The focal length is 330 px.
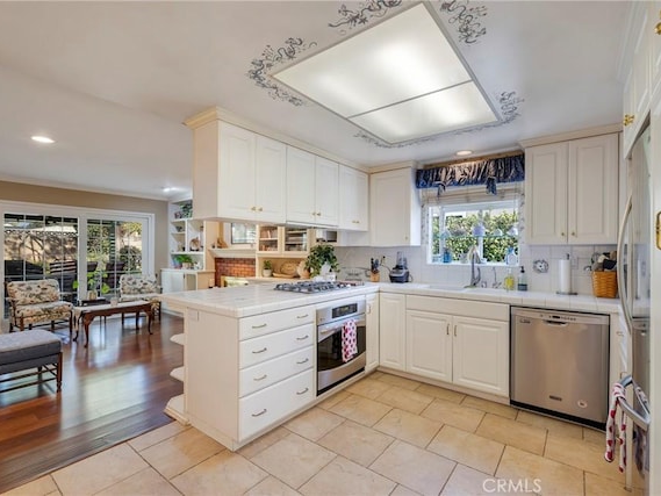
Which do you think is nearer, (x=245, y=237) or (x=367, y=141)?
(x=367, y=141)

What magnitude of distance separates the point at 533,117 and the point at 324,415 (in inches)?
110

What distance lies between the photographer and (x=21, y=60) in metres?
1.71

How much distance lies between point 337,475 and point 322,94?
2311 mm

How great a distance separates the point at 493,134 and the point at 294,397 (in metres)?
2.71

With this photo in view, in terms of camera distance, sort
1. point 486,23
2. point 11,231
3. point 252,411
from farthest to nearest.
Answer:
1. point 11,231
2. point 252,411
3. point 486,23

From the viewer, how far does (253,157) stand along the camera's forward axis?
2.63 meters

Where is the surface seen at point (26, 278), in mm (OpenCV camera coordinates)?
(-4922, 487, 5310)

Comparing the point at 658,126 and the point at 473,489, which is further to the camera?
the point at 473,489

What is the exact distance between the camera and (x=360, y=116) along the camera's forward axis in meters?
2.47

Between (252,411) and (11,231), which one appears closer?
(252,411)

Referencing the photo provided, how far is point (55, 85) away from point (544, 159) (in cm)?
378

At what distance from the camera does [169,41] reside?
1570mm

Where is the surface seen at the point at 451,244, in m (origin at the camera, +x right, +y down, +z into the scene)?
(1.36, -0.04, 3.73)

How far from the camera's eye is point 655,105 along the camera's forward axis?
3.65 ft

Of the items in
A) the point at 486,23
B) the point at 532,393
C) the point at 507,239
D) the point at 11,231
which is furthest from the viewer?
the point at 11,231

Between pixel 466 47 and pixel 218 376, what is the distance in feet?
7.83

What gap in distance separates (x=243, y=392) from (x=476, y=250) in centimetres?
264

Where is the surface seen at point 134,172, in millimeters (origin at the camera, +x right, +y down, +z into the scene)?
(-2778, -1071, 4660)

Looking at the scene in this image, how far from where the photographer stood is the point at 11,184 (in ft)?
16.6

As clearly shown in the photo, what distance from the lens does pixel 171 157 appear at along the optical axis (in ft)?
12.8

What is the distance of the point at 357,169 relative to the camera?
12.5ft

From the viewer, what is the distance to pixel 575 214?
109 inches
